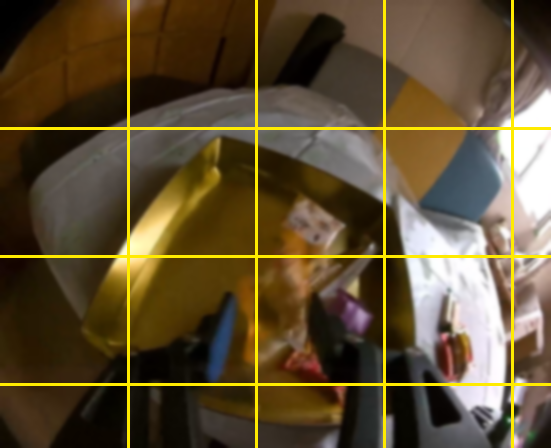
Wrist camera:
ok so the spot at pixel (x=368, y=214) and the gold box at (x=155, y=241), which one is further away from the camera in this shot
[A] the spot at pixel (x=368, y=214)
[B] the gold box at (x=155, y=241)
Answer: A
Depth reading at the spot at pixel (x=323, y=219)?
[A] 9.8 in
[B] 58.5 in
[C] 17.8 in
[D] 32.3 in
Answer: A
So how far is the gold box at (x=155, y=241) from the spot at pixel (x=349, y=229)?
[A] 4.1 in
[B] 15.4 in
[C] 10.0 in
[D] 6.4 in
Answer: C
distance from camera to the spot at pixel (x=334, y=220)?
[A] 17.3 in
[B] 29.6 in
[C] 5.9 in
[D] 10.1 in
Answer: D
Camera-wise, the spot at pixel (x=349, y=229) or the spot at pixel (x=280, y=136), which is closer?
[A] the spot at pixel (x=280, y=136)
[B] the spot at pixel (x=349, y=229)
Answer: B
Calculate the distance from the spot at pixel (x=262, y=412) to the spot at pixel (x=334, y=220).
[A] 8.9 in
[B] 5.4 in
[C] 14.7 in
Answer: A
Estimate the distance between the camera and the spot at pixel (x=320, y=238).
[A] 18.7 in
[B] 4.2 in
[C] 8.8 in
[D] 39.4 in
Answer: C
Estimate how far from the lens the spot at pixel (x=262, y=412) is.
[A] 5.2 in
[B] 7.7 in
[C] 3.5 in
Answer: A
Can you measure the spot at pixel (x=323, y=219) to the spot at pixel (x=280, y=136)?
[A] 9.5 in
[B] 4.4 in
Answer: A
